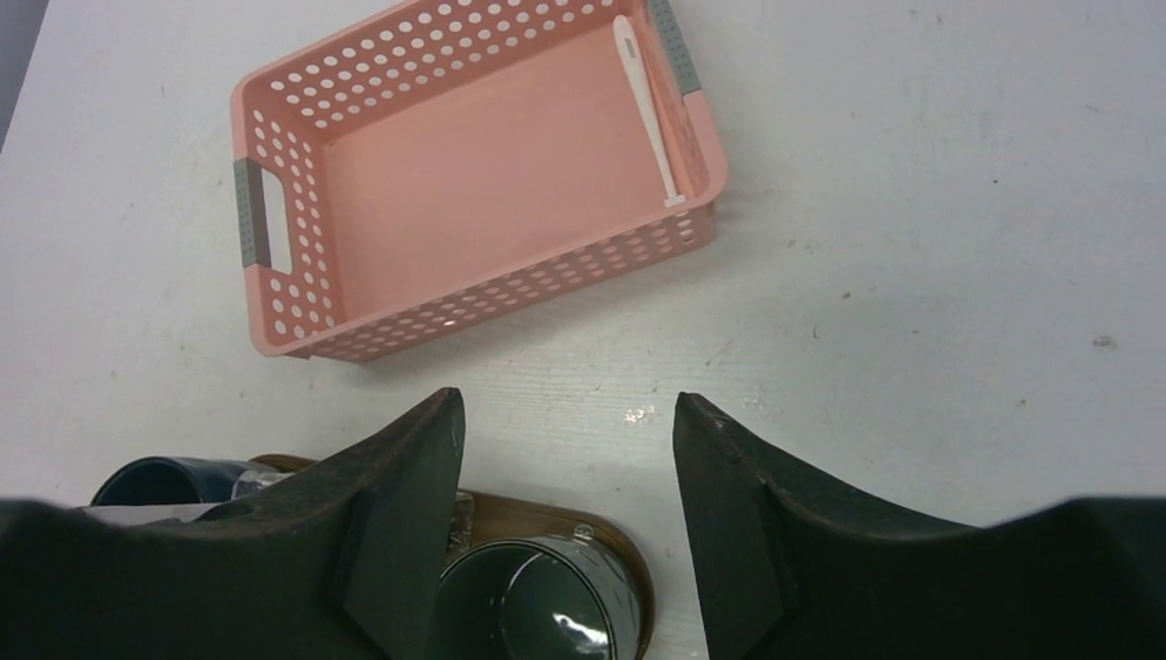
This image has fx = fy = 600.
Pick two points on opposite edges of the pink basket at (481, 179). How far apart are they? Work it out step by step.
Real span ≈ 30.0 cm
Edge pixels: (240, 231), (697, 75)
Span in pixels = √((697 - 240)² + (231 - 75)²) = 483 px
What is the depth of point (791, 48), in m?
0.404
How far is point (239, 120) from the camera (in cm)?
40.6
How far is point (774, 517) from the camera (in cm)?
7.6
